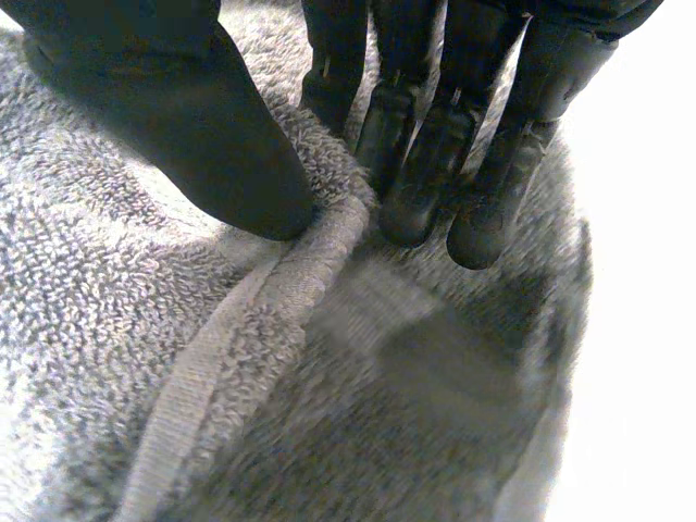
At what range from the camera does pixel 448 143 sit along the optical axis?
13.3 cm

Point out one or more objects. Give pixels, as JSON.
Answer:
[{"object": "towel", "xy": [164, 325]}]
